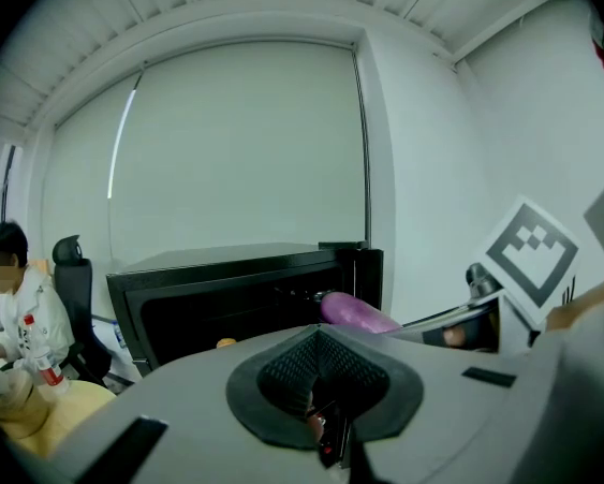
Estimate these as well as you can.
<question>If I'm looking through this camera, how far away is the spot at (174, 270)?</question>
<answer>The depth is 6.3in.</answer>
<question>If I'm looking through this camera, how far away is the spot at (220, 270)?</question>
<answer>The depth is 7.5in.</answer>
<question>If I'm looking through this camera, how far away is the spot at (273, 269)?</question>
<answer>The depth is 9.0in.</answer>
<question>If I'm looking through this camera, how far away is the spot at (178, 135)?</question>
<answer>The depth is 23.7in.</answer>
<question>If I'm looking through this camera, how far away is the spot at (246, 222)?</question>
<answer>The depth is 29.8in.</answer>
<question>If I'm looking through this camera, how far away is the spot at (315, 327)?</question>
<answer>The depth is 3.9in.</answer>
